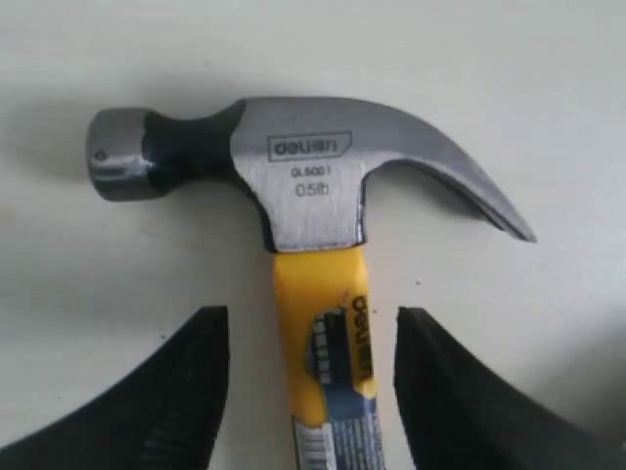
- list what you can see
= hammer, two gripper fingers, pale surface
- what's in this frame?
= A small claw hammer with a yellow and dark handle lies on a pale surface, with two dark gripper fingers on either side of its handle.
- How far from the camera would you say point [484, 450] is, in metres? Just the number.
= 0.067
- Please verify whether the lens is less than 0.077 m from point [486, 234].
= No.
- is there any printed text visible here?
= Yes, there's printed text visible.
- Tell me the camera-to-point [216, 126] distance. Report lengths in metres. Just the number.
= 0.112
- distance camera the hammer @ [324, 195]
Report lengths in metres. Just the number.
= 0.112
